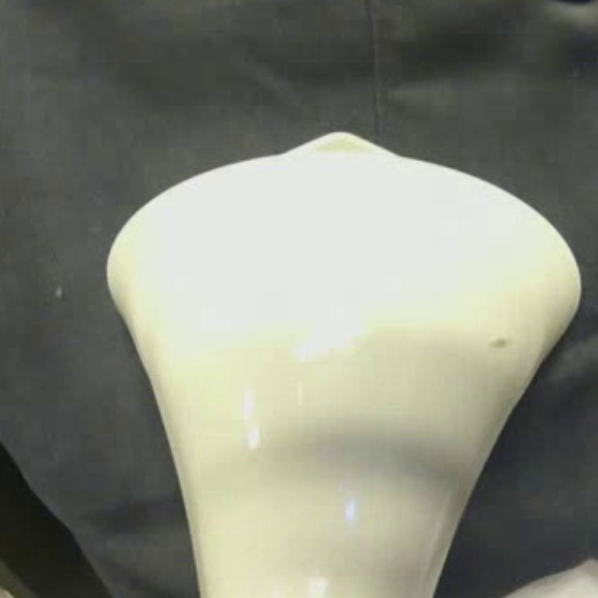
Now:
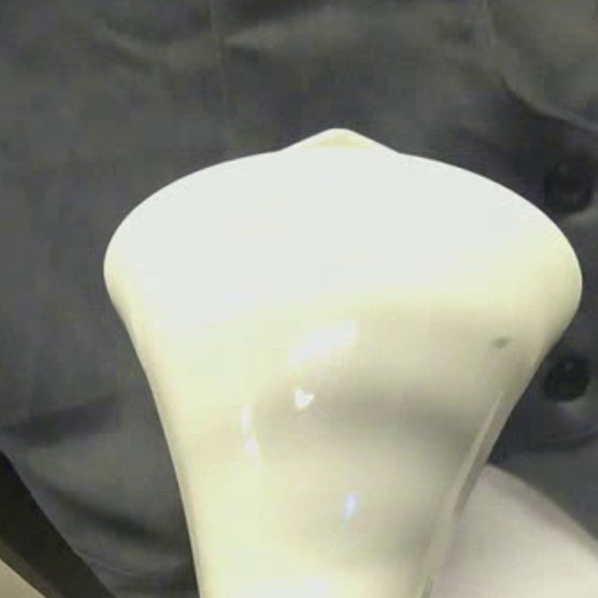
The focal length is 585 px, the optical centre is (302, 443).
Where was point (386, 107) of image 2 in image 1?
[557, 194]
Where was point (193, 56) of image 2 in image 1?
[352, 104]
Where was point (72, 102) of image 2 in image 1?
[199, 143]
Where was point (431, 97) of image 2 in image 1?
out of view
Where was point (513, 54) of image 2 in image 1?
out of view
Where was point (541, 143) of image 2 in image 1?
out of view
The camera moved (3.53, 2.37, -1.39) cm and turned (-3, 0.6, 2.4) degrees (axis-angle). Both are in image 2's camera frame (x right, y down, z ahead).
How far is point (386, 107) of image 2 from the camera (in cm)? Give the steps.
In image 1: (557, 194)
Lens distortion: too large to triangulate
Depth ~ 12.7 cm
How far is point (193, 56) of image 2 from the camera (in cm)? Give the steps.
In image 1: (352, 104)
Lens distortion: too large to triangulate
Depth ~ 12.1 cm
